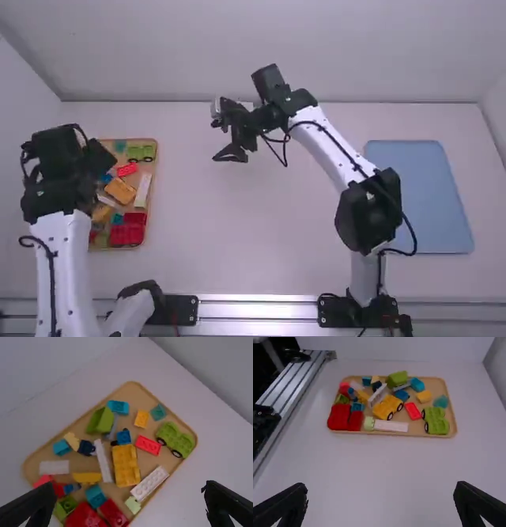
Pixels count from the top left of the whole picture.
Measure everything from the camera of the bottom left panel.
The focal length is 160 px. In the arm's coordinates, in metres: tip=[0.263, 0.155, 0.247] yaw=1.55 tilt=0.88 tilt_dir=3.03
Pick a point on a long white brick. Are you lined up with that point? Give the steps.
Long white brick: at (149, 483)
Where the gripper would land if it went straight down: (117, 498)
Offset right in the image ≈ 0.075 m
Offset up in the image ≈ 0.034 m
Image right, in the arm's axes = (cos(yaw), sin(yaw)) = (cos(1.55), sin(1.55)) = (0.021, 1.000)
Image up, in the arm's axes = (-sin(yaw), cos(yaw)) = (-1.000, 0.021)
Move = offset right × image right + offset up × image up = 0.075 × (0.021, 1.000) + 0.034 × (-1.000, 0.021) = (-0.032, 0.076) m
Target = tip + move = (0.263, 0.155) + (-0.032, 0.076) = (0.231, 0.231) m
Distance to move = √((-0.032)² + 0.076²) = 0.082 m
Lined up (within 0.02 m)? 0.082 ≥ 0.02, so no
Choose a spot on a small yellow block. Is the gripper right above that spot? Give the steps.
Small yellow block: at (141, 419)
Where the gripper would land if it went straight down: (117, 498)
Offset right in the image ≈ 0.058 m
Offset up in the image ≈ 0.190 m
Image right, in the arm's axes = (cos(yaw), sin(yaw)) = (cos(1.55), sin(1.55)) = (0.021, 1.000)
Image up, in the arm's axes = (-sin(yaw), cos(yaw)) = (-1.000, 0.021)
Move = offset right × image right + offset up × image up = 0.058 × (0.021, 1.000) + 0.190 × (-1.000, 0.021) = (-0.189, 0.062) m
Target = tip + move = (0.263, 0.155) + (-0.189, 0.062) = (0.074, 0.217) m
Distance to move = √((-0.189)² + 0.062²) = 0.199 m
Lined up (within 0.02 m)? 0.199 ≥ 0.02, so no
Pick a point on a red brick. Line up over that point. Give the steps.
Red brick: at (148, 445)
Where the gripper would land if it went straight down: (117, 498)
Offset right in the image ≈ 0.074 m
Offset up in the image ≈ 0.126 m
Image right, in the arm's axes = (cos(yaw), sin(yaw)) = (cos(1.55), sin(1.55)) = (0.021, 1.000)
Image up, in the arm's axes = (-sin(yaw), cos(yaw)) = (-1.000, 0.021)
Move = offset right × image right + offset up × image up = 0.074 × (0.021, 1.000) + 0.126 × (-1.000, 0.021) = (-0.124, 0.077) m
Target = tip + move = (0.263, 0.155) + (-0.124, 0.077) = (0.139, 0.232) m
Distance to move = √((-0.124)² + 0.077²) = 0.146 m
Already lined up (within 0.02 m)? 0.146 ≥ 0.02, so no
